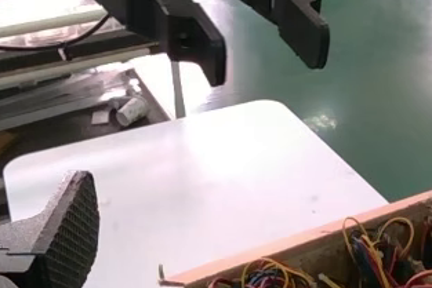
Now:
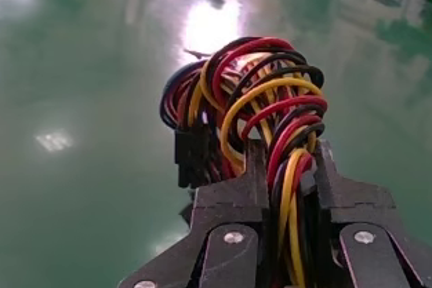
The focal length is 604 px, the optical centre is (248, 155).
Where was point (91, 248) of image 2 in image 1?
hidden
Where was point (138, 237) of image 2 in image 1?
out of view
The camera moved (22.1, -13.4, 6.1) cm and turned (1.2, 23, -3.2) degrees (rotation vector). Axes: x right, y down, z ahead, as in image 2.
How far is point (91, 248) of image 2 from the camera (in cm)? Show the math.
Same point in image 1: hidden, so can't triangulate
Depth ≈ 205.5 cm
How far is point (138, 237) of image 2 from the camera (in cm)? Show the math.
Same point in image 1: out of view, so can't triangulate
Depth ≈ 217.0 cm
